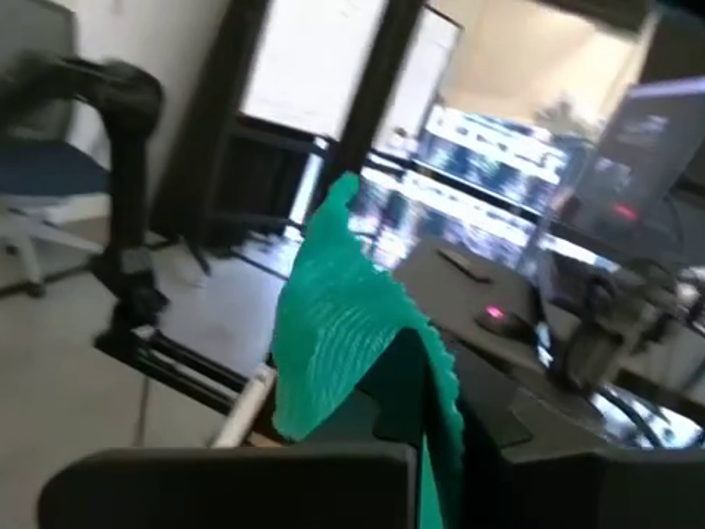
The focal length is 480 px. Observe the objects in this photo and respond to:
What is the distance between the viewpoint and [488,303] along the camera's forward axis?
1.030 meters

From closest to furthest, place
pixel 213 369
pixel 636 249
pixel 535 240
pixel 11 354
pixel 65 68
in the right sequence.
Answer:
pixel 65 68 → pixel 213 369 → pixel 636 249 → pixel 11 354 → pixel 535 240

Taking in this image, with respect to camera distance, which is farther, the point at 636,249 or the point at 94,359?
the point at 94,359

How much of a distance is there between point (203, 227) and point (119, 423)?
1.359 meters

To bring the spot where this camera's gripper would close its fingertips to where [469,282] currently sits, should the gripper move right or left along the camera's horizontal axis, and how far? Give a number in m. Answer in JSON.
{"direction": "right", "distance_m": 0.263}

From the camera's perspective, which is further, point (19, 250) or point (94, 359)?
point (19, 250)

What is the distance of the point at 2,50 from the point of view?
1.961m

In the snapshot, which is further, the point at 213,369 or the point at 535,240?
the point at 535,240

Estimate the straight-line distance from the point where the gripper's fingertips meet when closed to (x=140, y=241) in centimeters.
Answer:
62.9

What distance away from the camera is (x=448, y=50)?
2886mm

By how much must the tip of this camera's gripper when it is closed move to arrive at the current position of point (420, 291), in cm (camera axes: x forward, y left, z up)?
(87.1, -12.6, -3.7)

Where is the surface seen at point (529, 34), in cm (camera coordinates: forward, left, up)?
(283.4, -108.4, 140.6)

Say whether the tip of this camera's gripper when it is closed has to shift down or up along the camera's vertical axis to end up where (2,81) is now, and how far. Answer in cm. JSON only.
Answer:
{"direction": "up", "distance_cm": 19.0}

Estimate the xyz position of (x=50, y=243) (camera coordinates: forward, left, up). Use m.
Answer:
(2.381, 1.461, 0.103)

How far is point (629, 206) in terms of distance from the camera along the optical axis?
2.955 ft

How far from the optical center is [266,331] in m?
2.335

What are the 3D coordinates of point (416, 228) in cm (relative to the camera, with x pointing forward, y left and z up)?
(336.0, -45.9, 25.5)

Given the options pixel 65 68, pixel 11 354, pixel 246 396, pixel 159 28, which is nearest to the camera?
pixel 65 68

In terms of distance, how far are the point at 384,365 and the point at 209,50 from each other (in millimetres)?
2865

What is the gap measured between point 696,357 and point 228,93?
2294 mm

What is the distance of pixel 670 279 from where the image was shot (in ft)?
1.416

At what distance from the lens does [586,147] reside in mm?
2845

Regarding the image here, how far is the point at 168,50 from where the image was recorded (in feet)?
8.160

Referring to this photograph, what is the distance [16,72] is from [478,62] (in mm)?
2962

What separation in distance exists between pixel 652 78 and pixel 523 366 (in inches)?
105.48

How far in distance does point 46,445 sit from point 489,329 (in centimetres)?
132.3

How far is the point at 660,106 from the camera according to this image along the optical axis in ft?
3.149
